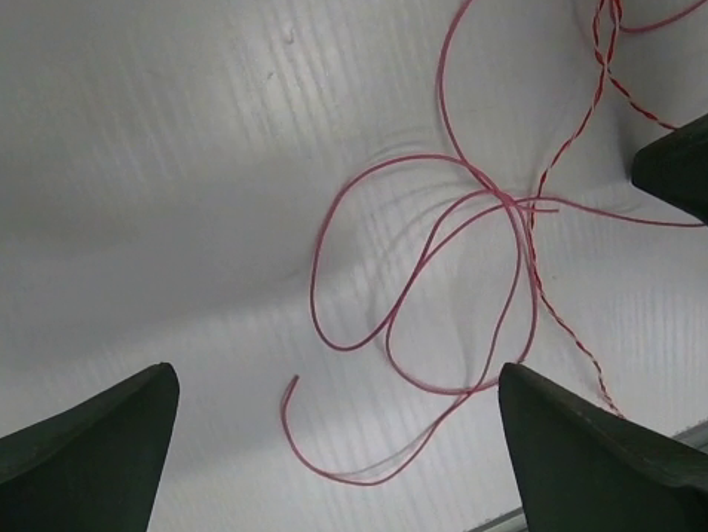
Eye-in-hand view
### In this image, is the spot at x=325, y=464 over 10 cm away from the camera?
yes

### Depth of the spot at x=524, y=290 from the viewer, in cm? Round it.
22 cm

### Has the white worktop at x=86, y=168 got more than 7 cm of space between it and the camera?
yes

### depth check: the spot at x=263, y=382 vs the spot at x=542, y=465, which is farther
the spot at x=263, y=382

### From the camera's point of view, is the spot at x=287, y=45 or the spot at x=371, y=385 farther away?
the spot at x=371, y=385

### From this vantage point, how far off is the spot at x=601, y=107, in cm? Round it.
21 cm

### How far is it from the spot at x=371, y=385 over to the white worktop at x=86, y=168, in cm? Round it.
12 cm

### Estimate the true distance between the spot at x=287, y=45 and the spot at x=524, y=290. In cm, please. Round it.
12 cm

